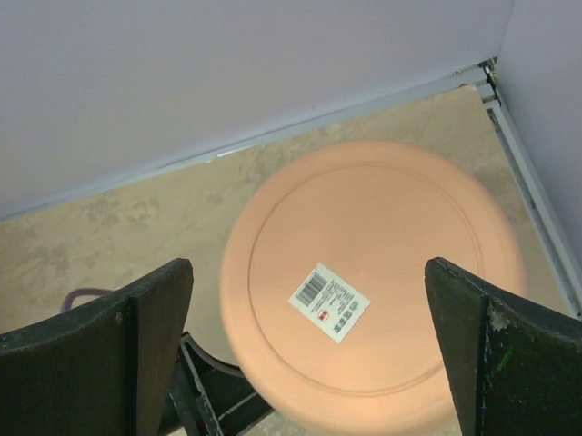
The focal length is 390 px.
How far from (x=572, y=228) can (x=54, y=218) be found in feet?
2.508

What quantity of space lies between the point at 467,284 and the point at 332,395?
14.5 centimetres

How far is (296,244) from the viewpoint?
10.41 inches

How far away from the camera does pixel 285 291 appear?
25.6 centimetres

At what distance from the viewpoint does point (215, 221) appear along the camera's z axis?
581mm

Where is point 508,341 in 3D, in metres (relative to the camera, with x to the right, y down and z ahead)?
(0.050, 0.028, 0.086)

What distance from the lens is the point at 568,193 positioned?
1.476ft

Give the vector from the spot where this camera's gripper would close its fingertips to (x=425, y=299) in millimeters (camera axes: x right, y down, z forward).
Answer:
(73, 30, 78)

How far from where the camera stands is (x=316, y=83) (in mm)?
545

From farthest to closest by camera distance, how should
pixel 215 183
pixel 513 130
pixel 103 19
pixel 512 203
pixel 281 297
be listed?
pixel 215 183 → pixel 513 130 → pixel 512 203 → pixel 103 19 → pixel 281 297

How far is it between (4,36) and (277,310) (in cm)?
41.9

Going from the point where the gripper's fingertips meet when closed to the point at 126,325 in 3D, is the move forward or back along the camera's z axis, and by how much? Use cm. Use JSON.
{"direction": "back", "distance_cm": 5.2}

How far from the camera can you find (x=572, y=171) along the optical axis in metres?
0.435

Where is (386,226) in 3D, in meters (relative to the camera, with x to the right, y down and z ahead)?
(0.061, 0.006, 0.251)

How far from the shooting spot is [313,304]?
9.73 inches

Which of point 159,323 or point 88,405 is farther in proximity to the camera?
point 159,323

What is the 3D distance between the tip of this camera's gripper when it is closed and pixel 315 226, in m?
0.117

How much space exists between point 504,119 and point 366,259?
0.404m

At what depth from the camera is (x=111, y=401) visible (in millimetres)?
89

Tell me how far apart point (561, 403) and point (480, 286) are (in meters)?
0.042

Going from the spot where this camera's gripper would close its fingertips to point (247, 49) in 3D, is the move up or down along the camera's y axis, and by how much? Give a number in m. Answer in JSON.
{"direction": "up", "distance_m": 0.222}

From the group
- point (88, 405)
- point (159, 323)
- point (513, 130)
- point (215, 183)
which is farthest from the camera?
point (215, 183)

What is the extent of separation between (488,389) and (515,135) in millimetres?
518

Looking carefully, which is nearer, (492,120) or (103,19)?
(103,19)

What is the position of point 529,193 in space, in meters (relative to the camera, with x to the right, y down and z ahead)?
(0.306, -0.031, 0.484)

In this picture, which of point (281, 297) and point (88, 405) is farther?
point (281, 297)

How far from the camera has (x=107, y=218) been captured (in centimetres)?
63.8
